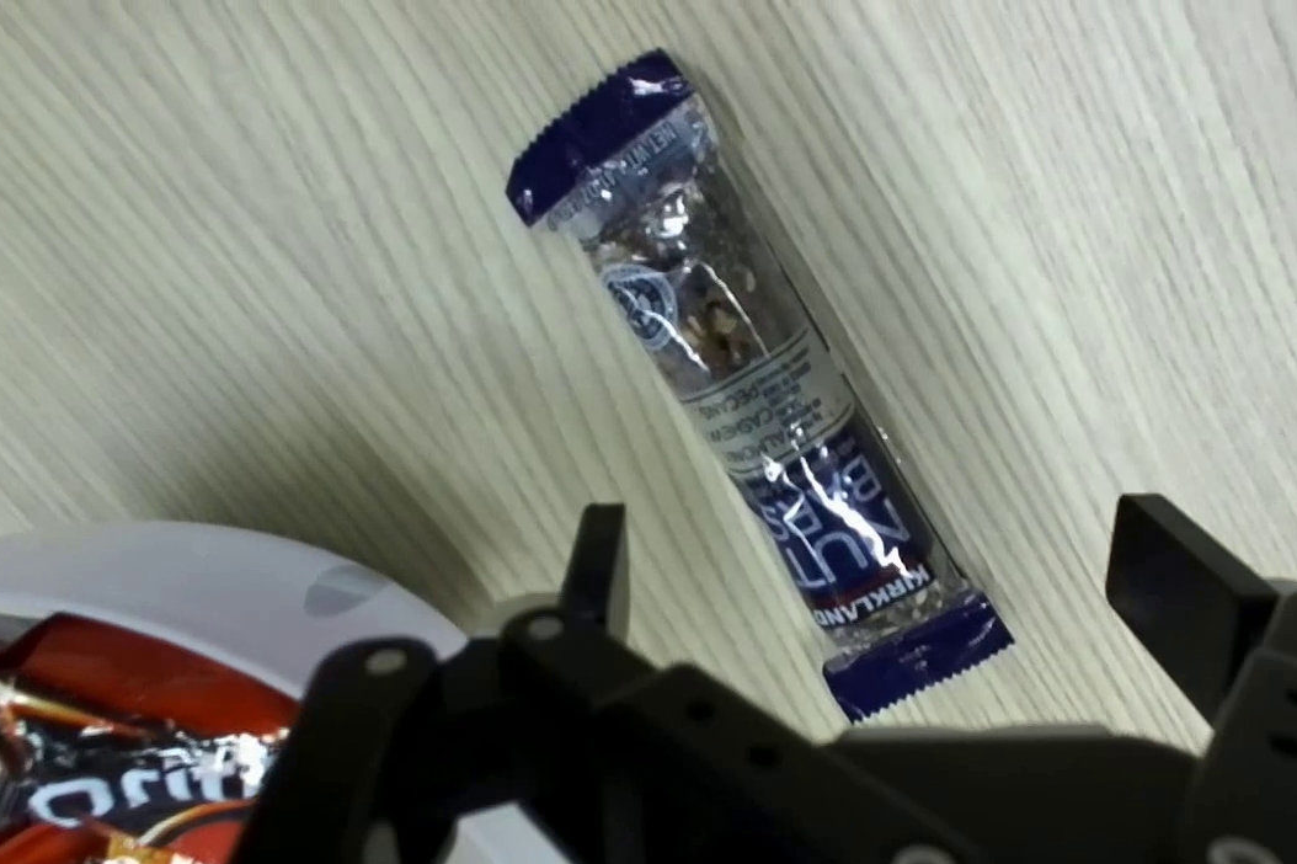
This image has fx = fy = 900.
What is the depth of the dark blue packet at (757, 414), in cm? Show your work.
True span ≈ 16.1 cm
Edge pixels: (577, 99), (917, 692)
Span in the image = √((917 - 577)² + (692 - 99)²) = 684 px
Depth = focal length · true span / span in the image = 900 · 16.1 / 684 = 21.2 cm
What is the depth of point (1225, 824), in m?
0.072
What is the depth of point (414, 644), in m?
0.109
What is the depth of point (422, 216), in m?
0.211
